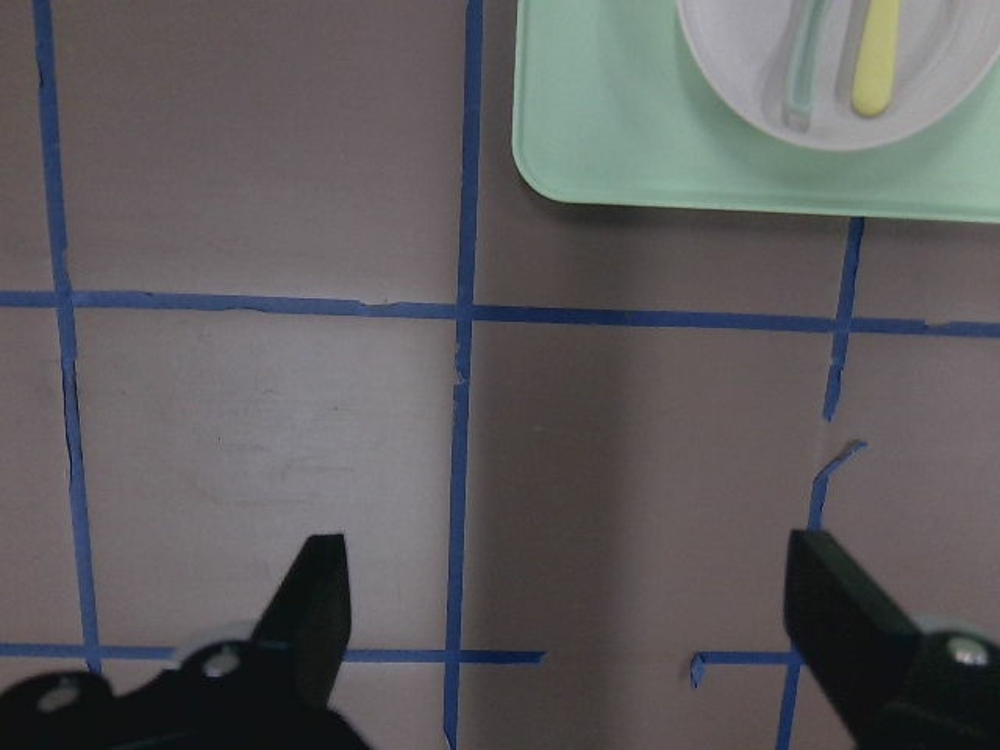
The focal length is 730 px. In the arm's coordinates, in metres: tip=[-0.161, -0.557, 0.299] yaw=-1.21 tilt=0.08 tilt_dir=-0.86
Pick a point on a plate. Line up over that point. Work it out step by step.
Plate: pixel (738, 38)
Going straight down, the gripper lands at: (506, 349)
Gap right in the image: about 0.138 m
Gap up in the image: about 0.180 m
Image right, in the arm's axes = (cos(yaw), sin(yaw)) = (cos(-1.21), sin(-1.21)) = (0.353, -0.936)
Image up, in the arm's axes = (-sin(yaw), cos(yaw)) = (0.936, 0.353)
Move = gap right * image right + gap up * image up = 0.138 * (0.353, -0.936) + 0.180 * (0.936, 0.353) = (0.217, -0.066) m
Target = tip + move = (-0.161, -0.557) + (0.217, -0.066) = (0.056, -0.623) m
Distance to move = sqrt(0.217^2 + (-0.066)^2) = 0.227 m
Lined up to begin with (within 0.02 m)? 0.227 >= 0.02, so no
